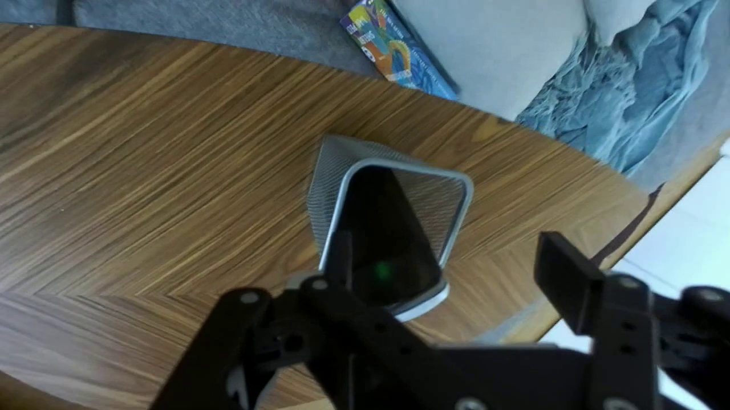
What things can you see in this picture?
Wooden table, mesh holder, dark object, colourful box, cushion, blue fringed fabric, grey sofa, black gripper
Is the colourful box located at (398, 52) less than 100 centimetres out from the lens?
Yes
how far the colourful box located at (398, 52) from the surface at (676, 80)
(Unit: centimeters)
Approx. 84.3 centimetres
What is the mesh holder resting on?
The wooden table
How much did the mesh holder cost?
Can't tell from the photo
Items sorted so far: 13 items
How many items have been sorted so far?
13 items
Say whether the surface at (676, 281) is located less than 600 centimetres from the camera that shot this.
Yes
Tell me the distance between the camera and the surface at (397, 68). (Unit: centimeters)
Approx. 78.5 centimetres
